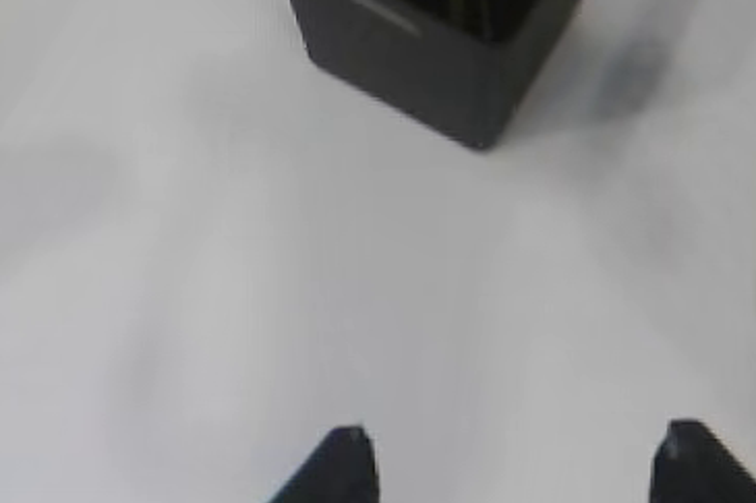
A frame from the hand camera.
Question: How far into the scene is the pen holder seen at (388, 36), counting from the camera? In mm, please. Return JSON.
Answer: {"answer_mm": 289}

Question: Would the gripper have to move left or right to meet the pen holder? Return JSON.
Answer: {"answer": "left"}

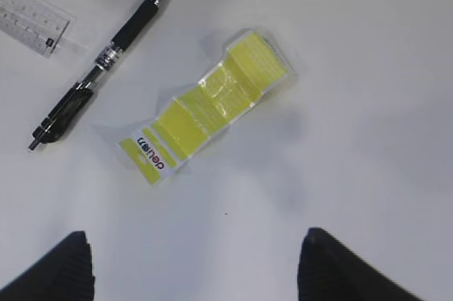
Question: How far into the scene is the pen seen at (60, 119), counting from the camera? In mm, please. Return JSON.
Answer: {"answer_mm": 279}

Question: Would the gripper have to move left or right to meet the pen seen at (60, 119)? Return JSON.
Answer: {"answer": "left"}

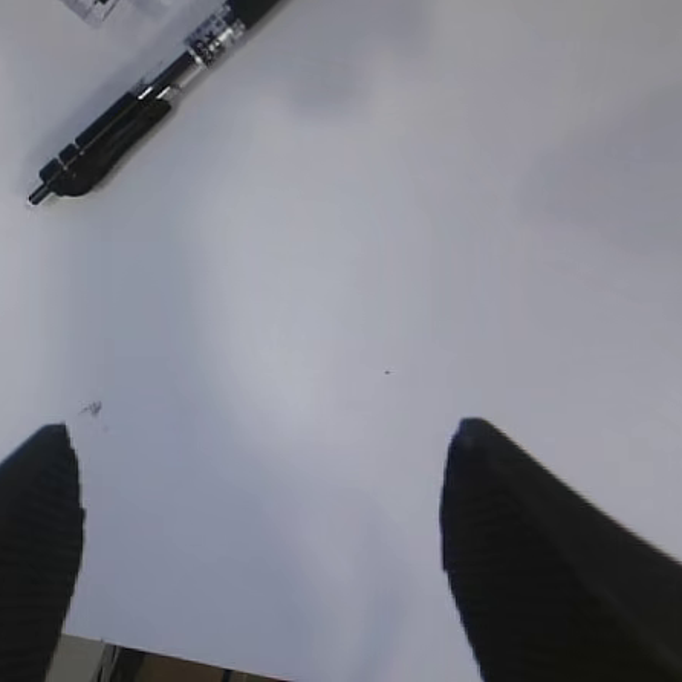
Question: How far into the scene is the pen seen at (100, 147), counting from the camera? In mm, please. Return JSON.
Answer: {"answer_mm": 254}

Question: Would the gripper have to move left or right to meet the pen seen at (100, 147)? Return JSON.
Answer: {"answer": "left"}

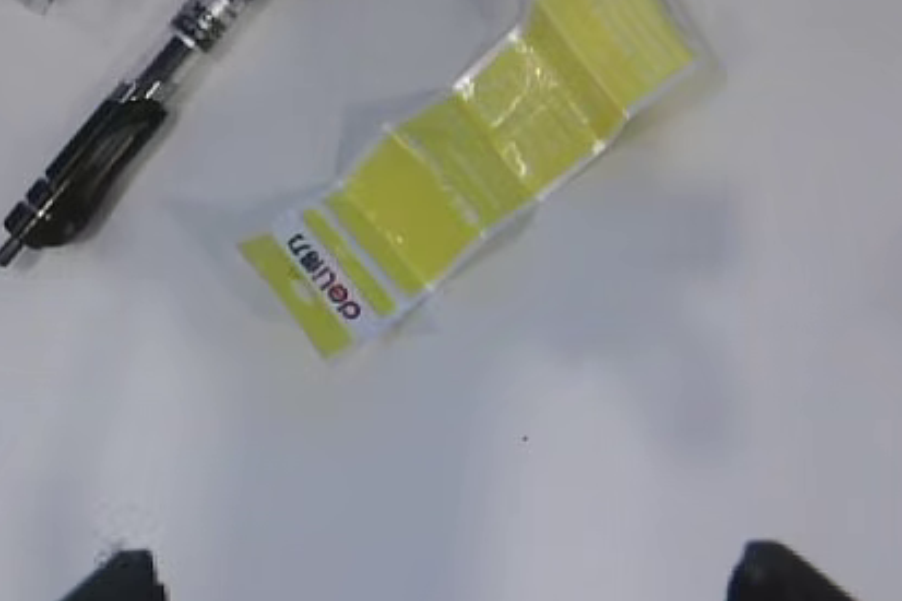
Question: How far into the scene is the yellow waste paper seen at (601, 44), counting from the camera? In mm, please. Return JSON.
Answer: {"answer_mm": 250}

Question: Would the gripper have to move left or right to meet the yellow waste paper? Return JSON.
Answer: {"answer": "right"}

